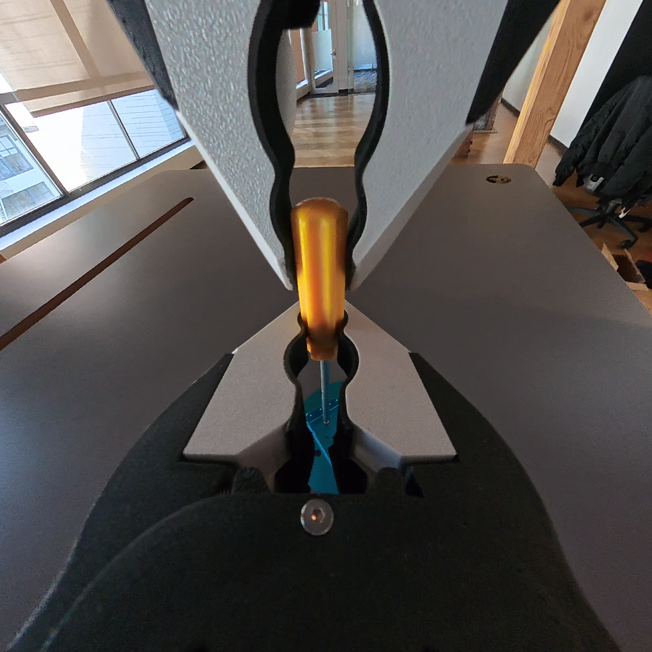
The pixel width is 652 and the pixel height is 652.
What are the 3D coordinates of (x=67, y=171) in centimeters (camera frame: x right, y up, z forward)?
(-290.4, 173.7, 307.2)

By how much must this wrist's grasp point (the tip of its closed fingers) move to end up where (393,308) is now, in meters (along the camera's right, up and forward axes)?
(0.066, 0.003, 0.112)

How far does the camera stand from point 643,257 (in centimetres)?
212.8

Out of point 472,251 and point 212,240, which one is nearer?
point 472,251

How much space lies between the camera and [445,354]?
0.731 feet

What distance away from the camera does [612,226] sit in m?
2.399

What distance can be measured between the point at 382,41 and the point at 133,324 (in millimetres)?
313

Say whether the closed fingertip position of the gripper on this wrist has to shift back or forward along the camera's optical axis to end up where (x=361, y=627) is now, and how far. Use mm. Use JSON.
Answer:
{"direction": "back", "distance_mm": 114}

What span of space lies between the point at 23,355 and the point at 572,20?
8.727ft

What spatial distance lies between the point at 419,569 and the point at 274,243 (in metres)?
0.086

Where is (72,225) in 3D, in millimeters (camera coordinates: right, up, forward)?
(-434, 171, 468)

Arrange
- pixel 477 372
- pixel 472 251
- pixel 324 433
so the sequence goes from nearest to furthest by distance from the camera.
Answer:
pixel 324 433 < pixel 477 372 < pixel 472 251

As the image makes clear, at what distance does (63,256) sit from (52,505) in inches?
14.71

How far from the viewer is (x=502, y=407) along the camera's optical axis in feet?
0.620

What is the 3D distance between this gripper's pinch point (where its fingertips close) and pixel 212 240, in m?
0.306

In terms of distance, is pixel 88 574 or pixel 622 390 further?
pixel 622 390

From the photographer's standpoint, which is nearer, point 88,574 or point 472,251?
point 88,574

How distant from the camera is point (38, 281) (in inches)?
13.94

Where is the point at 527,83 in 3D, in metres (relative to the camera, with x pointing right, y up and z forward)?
(3.257, 3.920, 4.420)

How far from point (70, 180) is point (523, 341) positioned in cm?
453.1

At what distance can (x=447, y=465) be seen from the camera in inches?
2.45

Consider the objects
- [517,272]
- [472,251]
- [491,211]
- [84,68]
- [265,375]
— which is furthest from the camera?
[84,68]

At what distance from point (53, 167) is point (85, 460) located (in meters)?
4.302

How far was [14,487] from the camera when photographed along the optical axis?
17.9cm

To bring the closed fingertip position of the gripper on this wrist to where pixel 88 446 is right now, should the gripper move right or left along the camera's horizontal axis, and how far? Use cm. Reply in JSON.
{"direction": "left", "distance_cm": 16.8}

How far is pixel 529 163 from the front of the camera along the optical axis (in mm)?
1996

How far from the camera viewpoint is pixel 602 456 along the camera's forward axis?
16.3 centimetres
